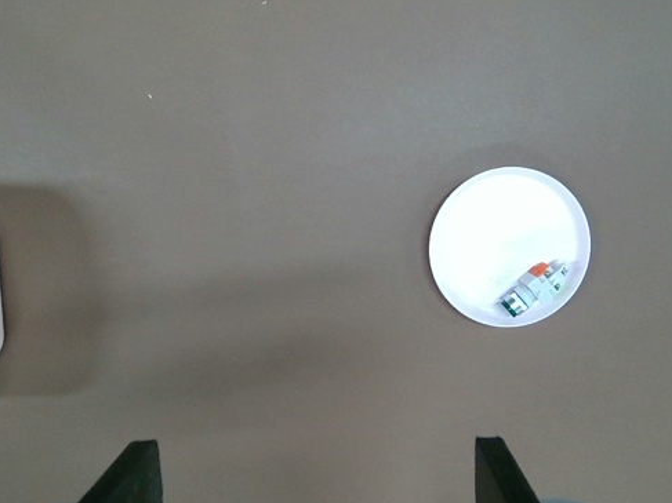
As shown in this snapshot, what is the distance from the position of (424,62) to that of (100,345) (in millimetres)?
511

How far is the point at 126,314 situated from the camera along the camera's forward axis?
2.134ft

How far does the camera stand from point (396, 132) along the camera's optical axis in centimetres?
61.1

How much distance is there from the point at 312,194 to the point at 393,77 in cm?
16.2

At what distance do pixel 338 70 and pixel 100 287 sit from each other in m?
0.381

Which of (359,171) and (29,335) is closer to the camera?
(359,171)

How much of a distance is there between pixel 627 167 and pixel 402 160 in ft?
0.854

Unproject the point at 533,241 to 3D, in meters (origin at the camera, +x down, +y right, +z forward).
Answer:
(-0.011, 0.231, 0.616)

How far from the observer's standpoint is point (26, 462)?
680 mm

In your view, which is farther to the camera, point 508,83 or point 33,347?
point 33,347

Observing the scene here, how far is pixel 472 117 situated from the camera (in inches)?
23.82

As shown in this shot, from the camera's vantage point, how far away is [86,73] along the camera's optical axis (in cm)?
61.9

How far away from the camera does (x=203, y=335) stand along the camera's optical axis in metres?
0.649

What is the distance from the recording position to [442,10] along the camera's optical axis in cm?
59.2

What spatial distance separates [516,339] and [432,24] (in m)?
0.379

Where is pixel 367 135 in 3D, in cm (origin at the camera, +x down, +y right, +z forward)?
(-13.3, 3.7, 61.3)

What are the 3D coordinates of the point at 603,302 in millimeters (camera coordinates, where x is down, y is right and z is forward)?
(61, 319, 623)

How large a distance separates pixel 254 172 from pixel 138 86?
0.541 ft

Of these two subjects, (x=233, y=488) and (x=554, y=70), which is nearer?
(x=554, y=70)

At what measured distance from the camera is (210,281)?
2.103ft

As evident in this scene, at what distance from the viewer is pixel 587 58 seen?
591 mm
